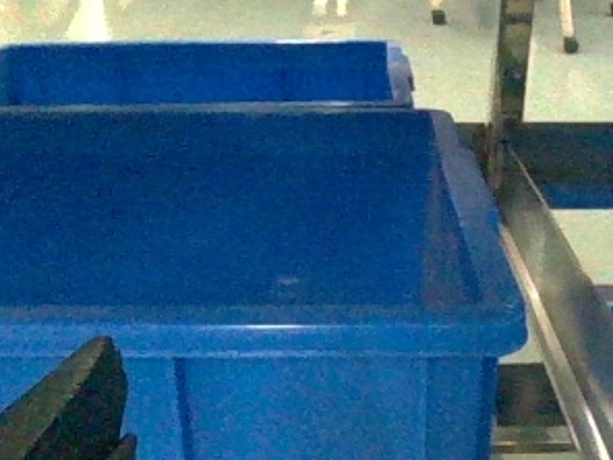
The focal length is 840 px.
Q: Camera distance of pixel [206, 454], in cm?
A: 36.1 cm.
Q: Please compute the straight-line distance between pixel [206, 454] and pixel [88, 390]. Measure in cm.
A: 27.9 cm.
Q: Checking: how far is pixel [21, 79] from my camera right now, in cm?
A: 102.3 cm.
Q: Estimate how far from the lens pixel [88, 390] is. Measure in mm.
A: 93 mm.
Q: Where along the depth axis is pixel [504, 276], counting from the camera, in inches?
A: 13.9 in.
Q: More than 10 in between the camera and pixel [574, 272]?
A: Yes.
